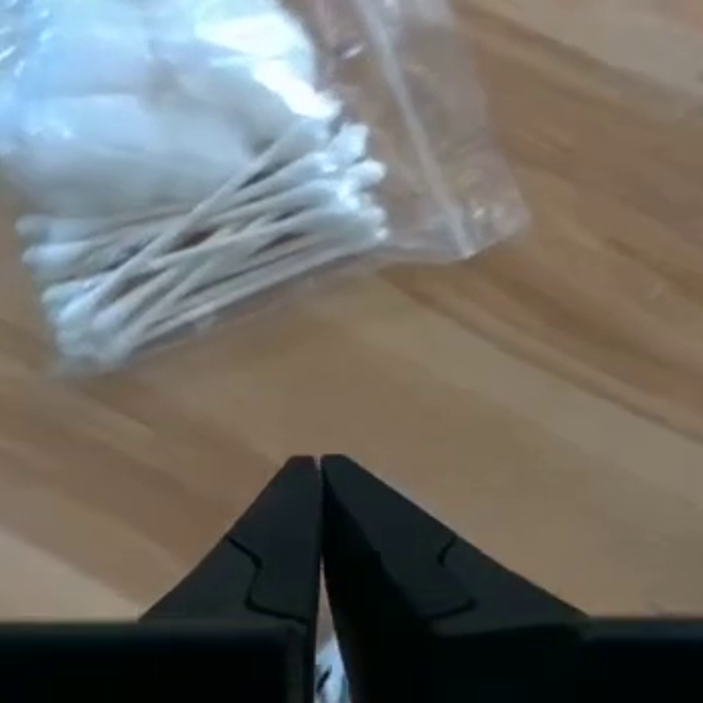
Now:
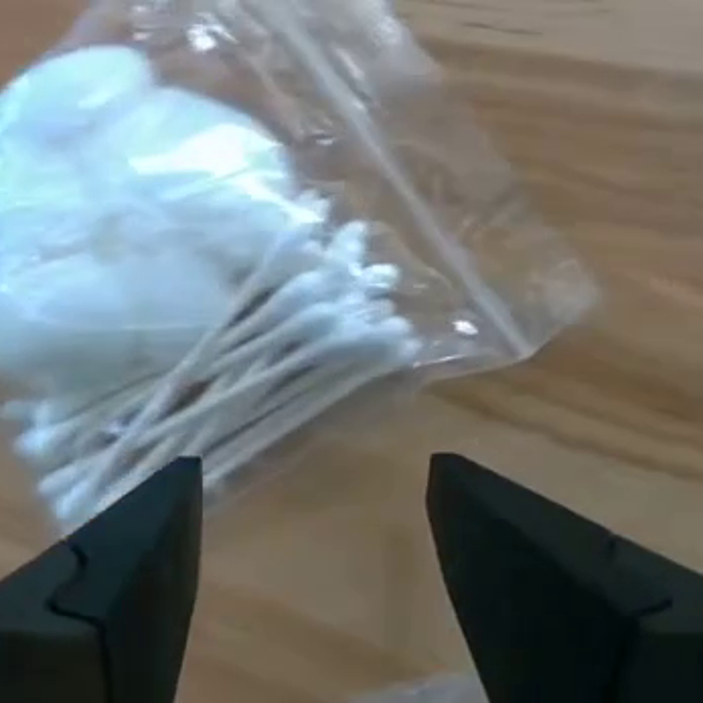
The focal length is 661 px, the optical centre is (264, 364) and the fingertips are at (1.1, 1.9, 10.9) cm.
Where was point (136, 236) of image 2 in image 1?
[183, 90]
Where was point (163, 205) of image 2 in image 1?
[212, 70]
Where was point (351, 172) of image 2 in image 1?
[367, 82]
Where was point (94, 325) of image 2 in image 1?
[132, 158]
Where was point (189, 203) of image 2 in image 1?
[234, 74]
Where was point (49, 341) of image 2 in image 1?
[88, 164]
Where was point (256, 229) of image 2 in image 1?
[283, 109]
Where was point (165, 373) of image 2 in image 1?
[178, 215]
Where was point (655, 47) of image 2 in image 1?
[607, 45]
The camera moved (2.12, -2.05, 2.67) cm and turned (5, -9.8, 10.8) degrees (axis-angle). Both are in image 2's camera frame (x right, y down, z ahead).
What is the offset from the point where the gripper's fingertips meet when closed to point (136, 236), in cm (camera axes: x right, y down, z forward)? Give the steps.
In image 1: (183, 90)
Lens distortion: small
Without the rotation = (183, 90) rotated by (-5, 9.8, -10.8) degrees = (254, 167)
Shift in x = 254 − 136 = 118 px
Pixels from centre = 254 − 264 = -10 px
Depth = (focal length × move right − pixels from centre × move ahead) ÷ shift = (661 × 2.12 − (-10) × 2.67) ÷ 118 = (1401.32 − (-26.7)) ÷ 118 = 1428.02 ÷ 118 = 12.1 cm
Right of the camera = (x − centre x) × depth ÷ focal length = (136 − 264) × 12.1 ÷ 661 = -2.3 cm
Down from the camera = (y − centre y) × depth ÷ focal length = (236 − 364) × 12.1 ÷ 661 = -2.3 cm
From the fingertips = (right, down, depth) − fingertips = (-2.3, -2.3, 12.1) − (1.1, 1.9, 10.9) = (-3.4, -4.2, 1.2) cm
Is that point where the fingertips would close? no
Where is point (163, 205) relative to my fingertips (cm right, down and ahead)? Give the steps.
In image 1: (212, 70)
Lens distortion: small
Without the rotation = (212, 70) rotated by (-5, 9.8, -10.8) degrees = (278, 142)
Shift in x = 278 − 163 = 115 px
Pixels from centre = 278 − 264 = 14 px
Depth = (focal length × move right − pixels from centre × move ahead) ÷ shift = (661 × 2.12 − 14 × 2.67) ÷ 115 = (1401.32 − 37.38) ÷ 115 = 1363.94 ÷ 115 = 11.9 cm
Right of the camera = (x − centre x) × depth ÷ focal length = (163 − 264) × 11.9 ÷ 661 = -1.8 cm
Down from the camera = (y − centre y) × depth ÷ focal length = (205 − 364) × 11.9 ÷ 661 = -2.9 cm
From the fingertips = (right, down, depth) − fingertips = (-1.8, -2.9, 11.9) − (1.1, 1.9, 10.9) = (-2.9, -4.8, 1.0) cm
Is that point where the fingertips would close? no
